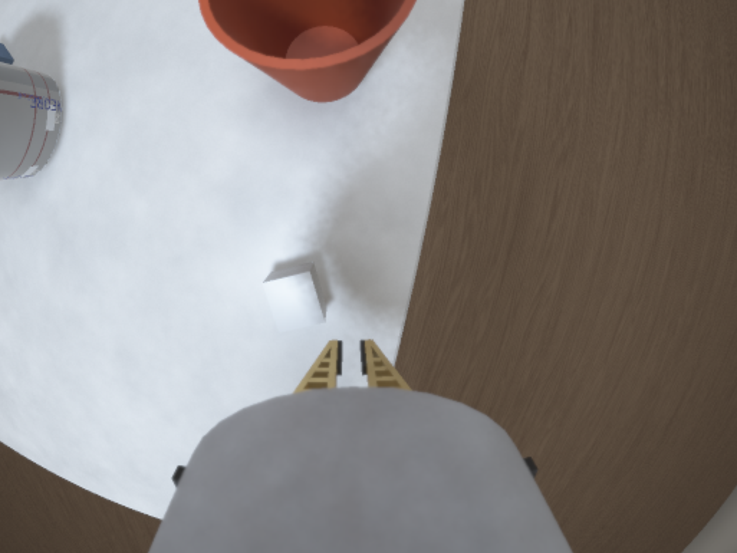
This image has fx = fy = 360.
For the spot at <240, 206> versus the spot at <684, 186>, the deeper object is the spot at <684, 186>.
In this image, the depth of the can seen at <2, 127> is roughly 0.105 m.
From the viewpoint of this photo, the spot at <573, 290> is 0.960 m away.
